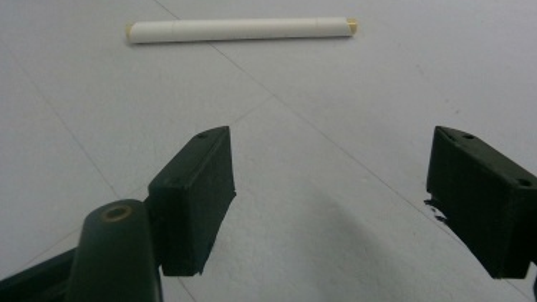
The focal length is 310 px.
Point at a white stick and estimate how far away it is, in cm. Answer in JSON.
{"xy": [242, 29], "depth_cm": 20.1}
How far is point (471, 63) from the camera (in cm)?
21.3
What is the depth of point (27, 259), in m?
0.121
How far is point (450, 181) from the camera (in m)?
0.088
